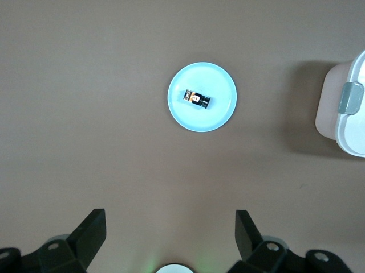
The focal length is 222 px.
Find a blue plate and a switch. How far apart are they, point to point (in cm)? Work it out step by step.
Blue plate: pixel (216, 117), depth ≈ 61.3 cm
Switch: pixel (197, 98), depth ≈ 57.0 cm
Difference across the image ≈ 7.1 cm
Depth difference = 61.3 - 57.0 = 4.3 cm
Straight-line distance = √(difference across the image² + depth difference²) = √(7.1² + 4.3²) = 8.3 cm
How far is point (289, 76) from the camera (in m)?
0.595
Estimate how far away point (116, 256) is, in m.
0.708
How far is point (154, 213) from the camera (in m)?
0.677
